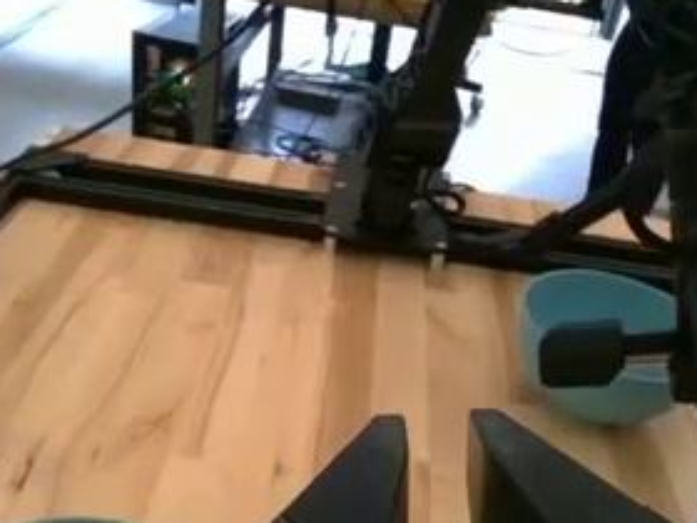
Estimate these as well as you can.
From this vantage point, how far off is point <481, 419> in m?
0.105m
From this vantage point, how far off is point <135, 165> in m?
0.869m
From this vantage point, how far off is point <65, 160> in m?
0.838m
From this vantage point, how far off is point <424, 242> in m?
0.807m
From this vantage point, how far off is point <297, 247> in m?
0.798m
